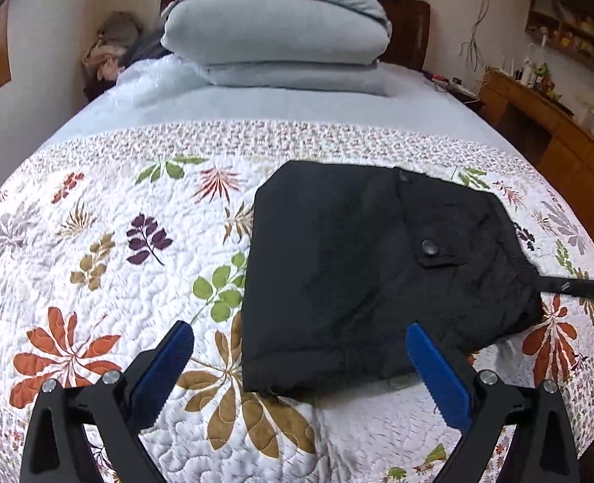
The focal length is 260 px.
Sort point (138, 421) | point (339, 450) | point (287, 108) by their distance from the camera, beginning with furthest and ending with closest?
point (287, 108) → point (339, 450) → point (138, 421)

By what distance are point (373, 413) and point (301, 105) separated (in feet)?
2.559

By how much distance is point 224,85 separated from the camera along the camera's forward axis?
2.657 ft

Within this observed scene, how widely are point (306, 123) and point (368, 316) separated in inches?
22.33

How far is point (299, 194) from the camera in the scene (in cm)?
26.6

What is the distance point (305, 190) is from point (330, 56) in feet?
2.514

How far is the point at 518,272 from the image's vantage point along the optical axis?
0.720ft

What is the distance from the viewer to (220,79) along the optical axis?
0.789m

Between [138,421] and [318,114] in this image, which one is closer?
[138,421]

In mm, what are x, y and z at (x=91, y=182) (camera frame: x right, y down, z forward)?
(-430, -131, 407)

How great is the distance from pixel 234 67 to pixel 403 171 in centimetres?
79.2

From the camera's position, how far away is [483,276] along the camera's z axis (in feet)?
0.707

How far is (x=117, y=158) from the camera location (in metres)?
0.466

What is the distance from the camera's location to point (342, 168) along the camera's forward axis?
0.292m

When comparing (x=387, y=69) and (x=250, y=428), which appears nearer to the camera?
(x=250, y=428)

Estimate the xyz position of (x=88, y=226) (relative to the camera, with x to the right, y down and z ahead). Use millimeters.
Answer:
(-346, -31, 330)

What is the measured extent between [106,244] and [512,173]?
0.987 m

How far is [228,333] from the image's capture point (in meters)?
0.242

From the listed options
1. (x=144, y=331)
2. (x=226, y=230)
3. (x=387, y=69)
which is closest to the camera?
(x=144, y=331)

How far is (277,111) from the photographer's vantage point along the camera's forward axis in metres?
0.670

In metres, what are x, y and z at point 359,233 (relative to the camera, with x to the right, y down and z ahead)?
(0.058, -0.008, 0.236)

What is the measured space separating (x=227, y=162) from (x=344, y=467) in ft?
1.619
